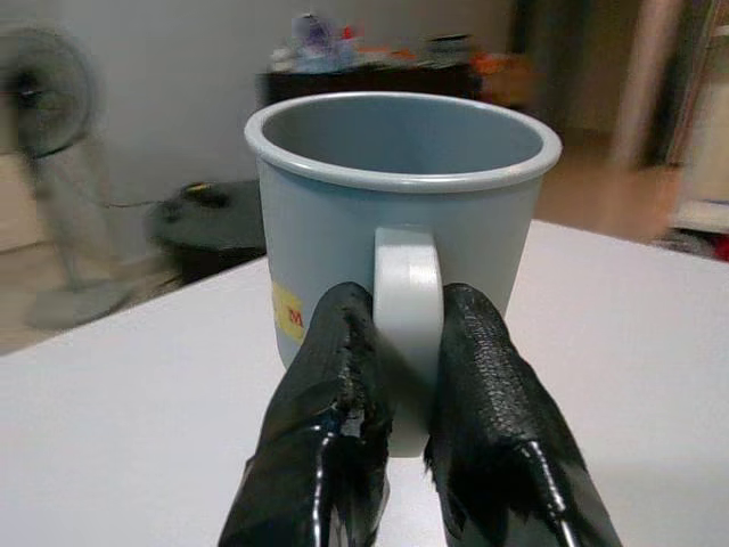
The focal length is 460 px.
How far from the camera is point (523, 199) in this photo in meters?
0.103

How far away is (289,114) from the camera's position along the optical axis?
0.436 ft

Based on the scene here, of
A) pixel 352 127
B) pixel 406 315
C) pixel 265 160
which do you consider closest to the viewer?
pixel 406 315

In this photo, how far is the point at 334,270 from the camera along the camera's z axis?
0.106 m

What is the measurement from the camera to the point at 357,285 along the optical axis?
94 mm

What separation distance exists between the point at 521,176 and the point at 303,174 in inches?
1.75

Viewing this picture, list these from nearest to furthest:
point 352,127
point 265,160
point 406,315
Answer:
point 406,315, point 265,160, point 352,127

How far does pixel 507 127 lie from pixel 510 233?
0.044 metres

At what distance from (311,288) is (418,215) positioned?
38 mm

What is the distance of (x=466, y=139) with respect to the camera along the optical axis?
0.475ft

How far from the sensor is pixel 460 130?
145 millimetres

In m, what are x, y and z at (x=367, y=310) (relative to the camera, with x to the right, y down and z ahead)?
(0.000, 0.008, 0.082)

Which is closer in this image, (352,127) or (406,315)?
(406,315)

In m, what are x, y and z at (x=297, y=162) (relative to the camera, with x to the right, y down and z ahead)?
(-0.014, -0.022, 0.096)

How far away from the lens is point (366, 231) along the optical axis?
95 mm

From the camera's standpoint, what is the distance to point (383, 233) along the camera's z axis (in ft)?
0.301

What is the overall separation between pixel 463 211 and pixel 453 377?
36 mm

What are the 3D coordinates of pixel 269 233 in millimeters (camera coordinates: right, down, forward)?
(-26, -9, 125)

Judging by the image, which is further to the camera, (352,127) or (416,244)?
(352,127)

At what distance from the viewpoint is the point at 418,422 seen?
83 mm

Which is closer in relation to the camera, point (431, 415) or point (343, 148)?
point (431, 415)

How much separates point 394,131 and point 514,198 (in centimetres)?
6.4
